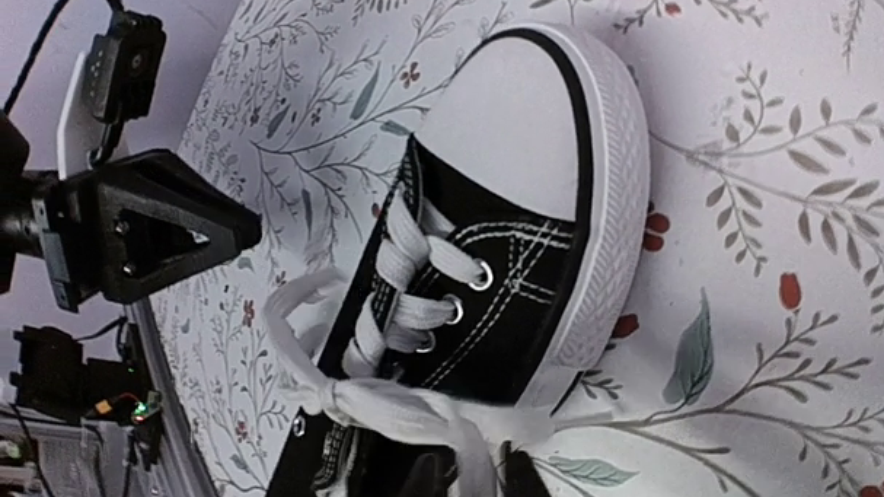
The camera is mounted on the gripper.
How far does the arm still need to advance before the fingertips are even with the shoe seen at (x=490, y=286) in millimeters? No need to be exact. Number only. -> 52
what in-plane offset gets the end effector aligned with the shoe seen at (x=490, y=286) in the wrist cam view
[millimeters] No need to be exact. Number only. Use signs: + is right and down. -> 5, -12
